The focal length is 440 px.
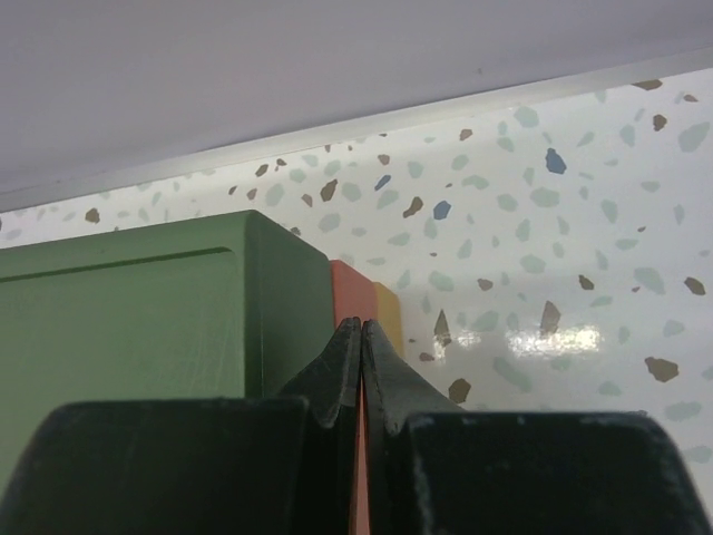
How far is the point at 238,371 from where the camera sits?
12.4cm

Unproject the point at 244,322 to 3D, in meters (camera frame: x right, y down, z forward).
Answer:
(-0.035, 0.014, 0.128)

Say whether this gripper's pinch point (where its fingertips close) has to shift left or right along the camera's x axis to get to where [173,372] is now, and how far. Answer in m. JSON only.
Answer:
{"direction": "left", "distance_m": 0.055}

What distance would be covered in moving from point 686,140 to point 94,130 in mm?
462

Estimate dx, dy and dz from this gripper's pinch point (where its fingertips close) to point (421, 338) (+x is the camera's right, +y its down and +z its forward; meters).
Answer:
(0.043, 0.030, 0.177)

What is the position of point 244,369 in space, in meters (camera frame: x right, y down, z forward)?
(-0.034, 0.027, 0.125)

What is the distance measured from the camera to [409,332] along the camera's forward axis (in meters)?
0.330

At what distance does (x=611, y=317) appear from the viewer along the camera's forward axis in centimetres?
29.5

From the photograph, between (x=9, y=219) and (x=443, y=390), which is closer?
(x=443, y=390)

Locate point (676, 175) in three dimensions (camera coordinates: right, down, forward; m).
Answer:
(0.215, -0.068, 0.299)

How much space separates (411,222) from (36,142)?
1.087ft

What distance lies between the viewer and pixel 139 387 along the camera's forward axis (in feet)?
0.424

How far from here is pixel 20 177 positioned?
0.442m

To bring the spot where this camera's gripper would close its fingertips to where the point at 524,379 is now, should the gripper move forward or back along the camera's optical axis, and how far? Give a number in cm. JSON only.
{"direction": "forward", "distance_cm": 15.4}

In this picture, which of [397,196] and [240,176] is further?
[240,176]

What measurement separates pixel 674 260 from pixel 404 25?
0.239m

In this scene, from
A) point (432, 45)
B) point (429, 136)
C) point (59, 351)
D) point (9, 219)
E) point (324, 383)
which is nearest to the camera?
point (324, 383)

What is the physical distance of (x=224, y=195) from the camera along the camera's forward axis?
0.393 m

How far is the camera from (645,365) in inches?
11.23

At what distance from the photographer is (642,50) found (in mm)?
320

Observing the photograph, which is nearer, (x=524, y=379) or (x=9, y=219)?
(x=524, y=379)

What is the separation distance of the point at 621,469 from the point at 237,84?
361 mm

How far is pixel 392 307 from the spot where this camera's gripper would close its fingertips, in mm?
173

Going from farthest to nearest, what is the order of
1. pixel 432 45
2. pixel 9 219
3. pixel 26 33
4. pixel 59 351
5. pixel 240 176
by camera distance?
pixel 9 219 → pixel 240 176 → pixel 432 45 → pixel 26 33 → pixel 59 351

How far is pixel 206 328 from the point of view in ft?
0.425

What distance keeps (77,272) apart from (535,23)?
1.034ft

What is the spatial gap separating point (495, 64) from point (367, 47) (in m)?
0.104
